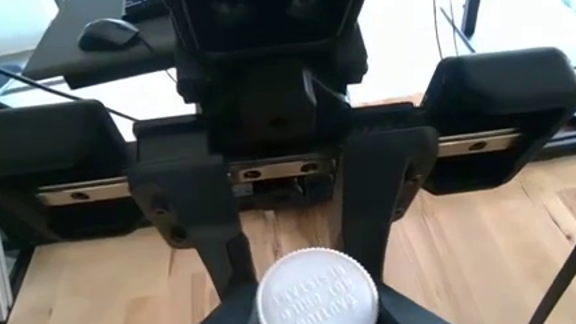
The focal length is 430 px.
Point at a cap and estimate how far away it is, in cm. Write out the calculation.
Position in the image: (318, 302)
Edges: (258, 310), (376, 310)
Apparent size = 376 - 258 = 118 px
Actual size ≈ 2.5 cm
Distance from the camera = focal length × actual size / apparent size = 430 × 2.5 / 118 = 9.1 cm
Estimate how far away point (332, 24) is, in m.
0.13
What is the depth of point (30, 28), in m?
2.93
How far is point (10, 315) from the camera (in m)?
0.49
